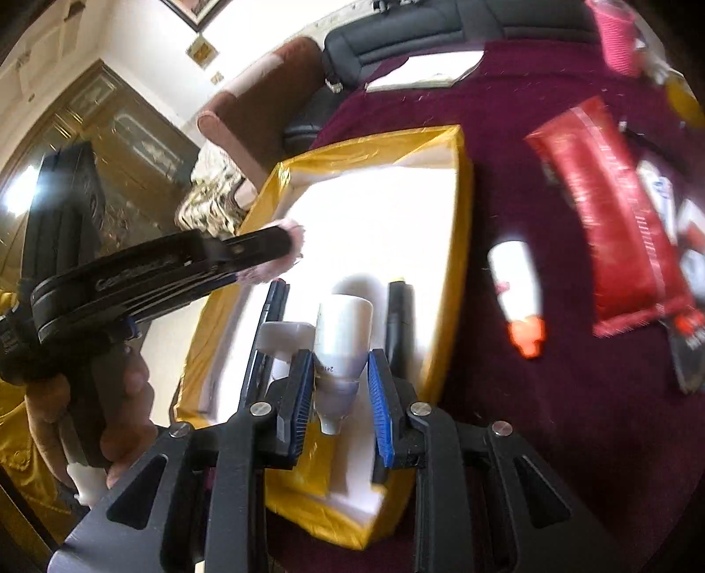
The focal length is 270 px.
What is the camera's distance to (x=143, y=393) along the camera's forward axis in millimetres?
102

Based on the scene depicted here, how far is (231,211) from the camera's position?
1635 millimetres

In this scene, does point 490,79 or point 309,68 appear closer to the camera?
point 490,79

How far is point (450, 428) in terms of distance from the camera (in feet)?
0.22

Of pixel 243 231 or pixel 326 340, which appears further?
pixel 243 231

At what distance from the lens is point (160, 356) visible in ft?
6.25

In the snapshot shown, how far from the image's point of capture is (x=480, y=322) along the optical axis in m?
0.16

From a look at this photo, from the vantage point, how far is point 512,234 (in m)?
0.17

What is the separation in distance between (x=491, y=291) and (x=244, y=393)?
0.20 meters

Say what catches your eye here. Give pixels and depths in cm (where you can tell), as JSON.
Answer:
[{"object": "white bottle", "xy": [282, 337], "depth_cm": 18.3}, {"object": "white tube", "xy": [342, 340], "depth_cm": 11.6}, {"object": "toy", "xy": [296, 239]}]

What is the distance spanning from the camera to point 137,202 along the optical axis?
83.10 inches

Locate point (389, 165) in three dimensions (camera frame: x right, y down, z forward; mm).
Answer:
(50, -128, 258)

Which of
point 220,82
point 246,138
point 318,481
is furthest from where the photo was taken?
point 220,82

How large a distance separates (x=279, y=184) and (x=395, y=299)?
0.719 feet

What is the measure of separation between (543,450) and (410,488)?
8.1 cm

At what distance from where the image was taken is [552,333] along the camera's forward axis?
127 millimetres

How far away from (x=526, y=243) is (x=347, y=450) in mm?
191

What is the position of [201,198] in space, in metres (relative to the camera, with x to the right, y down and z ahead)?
(-1.120, -0.726, 1.878)
